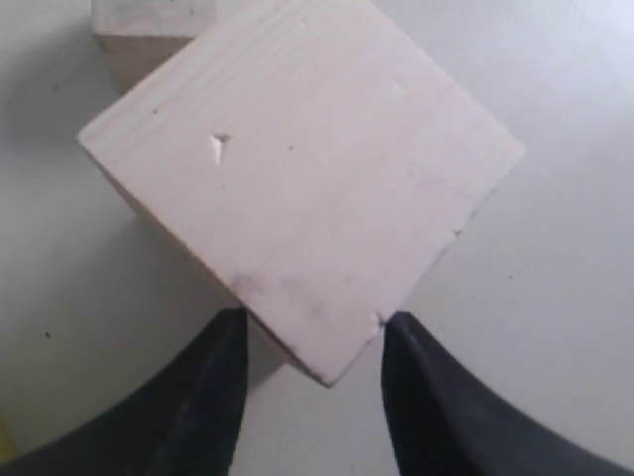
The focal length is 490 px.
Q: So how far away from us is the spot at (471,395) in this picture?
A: About 3.2 inches
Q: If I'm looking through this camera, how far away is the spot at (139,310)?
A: About 6.9 inches
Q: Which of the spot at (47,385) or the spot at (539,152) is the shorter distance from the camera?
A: The spot at (47,385)
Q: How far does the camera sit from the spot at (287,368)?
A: About 7.1 inches
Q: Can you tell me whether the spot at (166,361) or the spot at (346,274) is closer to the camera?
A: The spot at (346,274)
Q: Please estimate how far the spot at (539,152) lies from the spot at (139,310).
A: About 7.1 inches
